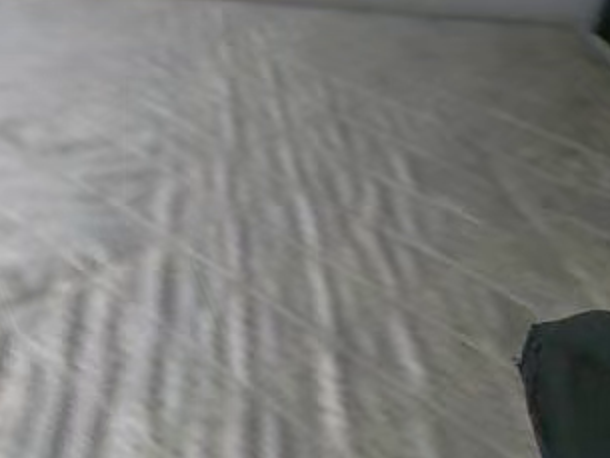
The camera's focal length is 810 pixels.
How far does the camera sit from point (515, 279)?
About 81.5 centimeters.
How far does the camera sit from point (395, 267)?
About 79.7 centimeters.
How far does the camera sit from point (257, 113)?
About 102.3 centimeters.
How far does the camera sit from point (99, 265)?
About 72.0 centimeters.
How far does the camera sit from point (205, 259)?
About 75.3 centimeters.
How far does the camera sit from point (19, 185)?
About 80.6 centimeters.
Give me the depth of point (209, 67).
About 111.8 centimeters.
